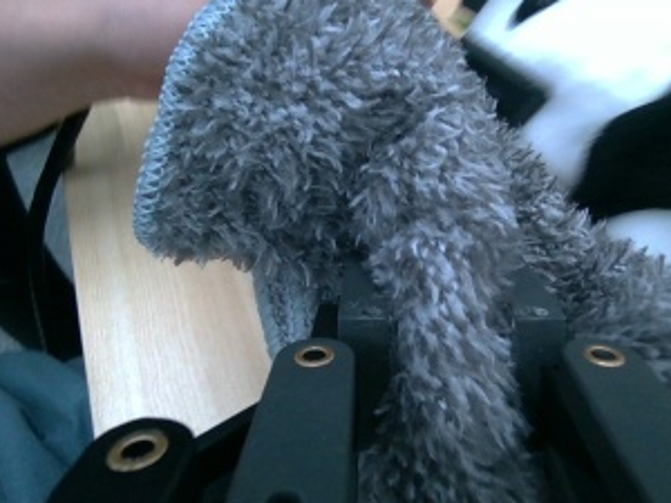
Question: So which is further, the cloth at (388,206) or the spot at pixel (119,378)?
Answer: the spot at pixel (119,378)

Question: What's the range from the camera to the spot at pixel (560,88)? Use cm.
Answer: approximately 15 centimeters

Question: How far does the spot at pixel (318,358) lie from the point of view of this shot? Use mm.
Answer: approximately 74 millimeters

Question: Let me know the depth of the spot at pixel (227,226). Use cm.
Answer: approximately 10 centimeters

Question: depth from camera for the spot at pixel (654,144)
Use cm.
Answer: approximately 13 centimeters

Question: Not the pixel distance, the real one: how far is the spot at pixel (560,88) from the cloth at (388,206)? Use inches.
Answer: approximately 4 inches

